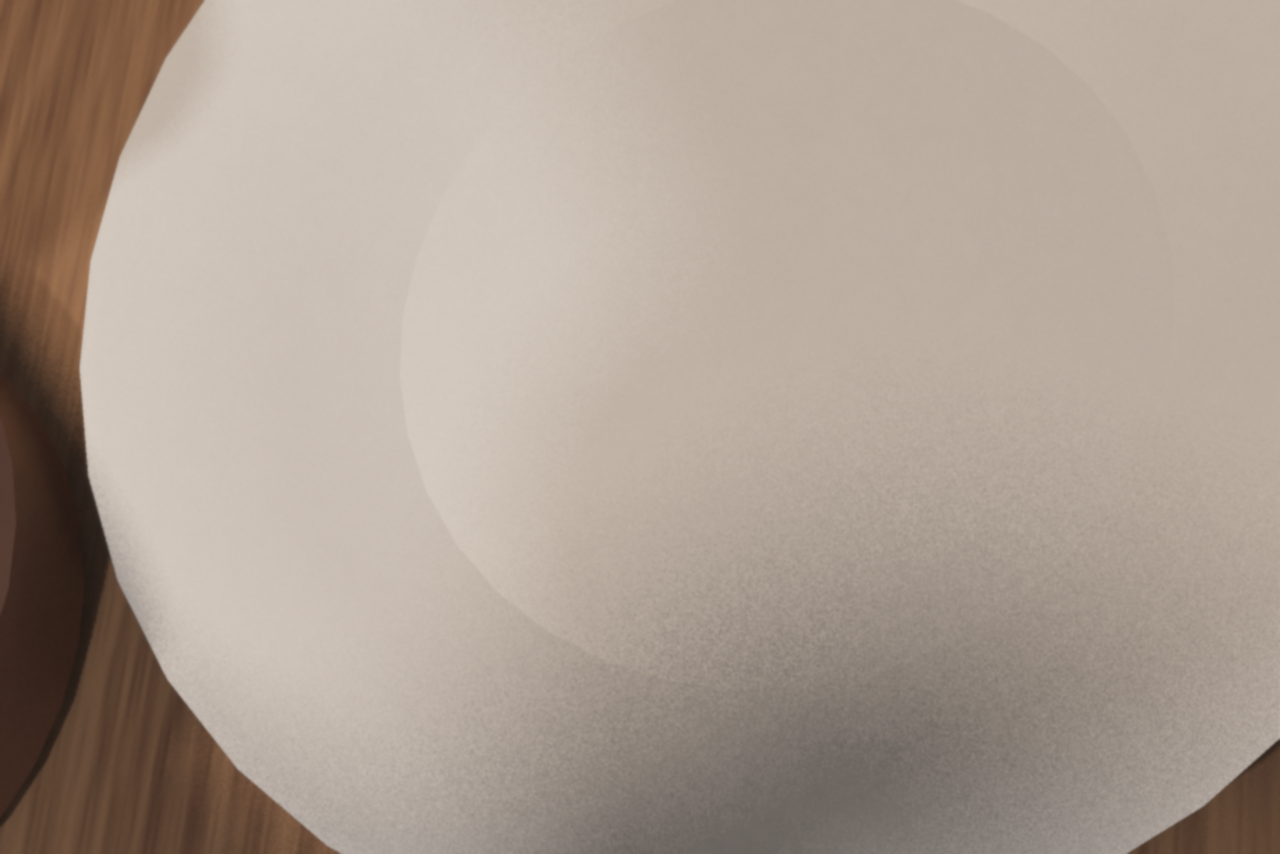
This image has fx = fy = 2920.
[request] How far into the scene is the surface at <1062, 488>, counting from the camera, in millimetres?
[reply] 440 millimetres.
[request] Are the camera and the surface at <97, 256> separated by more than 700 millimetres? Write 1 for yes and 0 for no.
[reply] 0
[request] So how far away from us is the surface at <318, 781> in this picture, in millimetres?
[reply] 428 millimetres.
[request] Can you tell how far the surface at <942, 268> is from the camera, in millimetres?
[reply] 459 millimetres.
